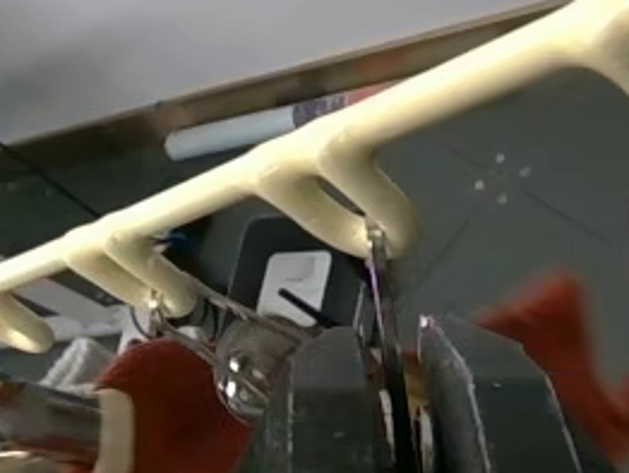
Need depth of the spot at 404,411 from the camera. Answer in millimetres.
The camera is 86mm from the spot at 404,411.
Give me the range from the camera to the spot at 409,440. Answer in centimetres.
Maybe 8.5cm.
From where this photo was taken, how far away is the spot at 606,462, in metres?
Maybe 0.073m.
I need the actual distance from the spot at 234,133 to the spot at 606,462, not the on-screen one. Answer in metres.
About 1.354m.
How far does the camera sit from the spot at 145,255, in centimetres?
It's about 13.7cm away.
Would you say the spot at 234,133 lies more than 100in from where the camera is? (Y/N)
N.
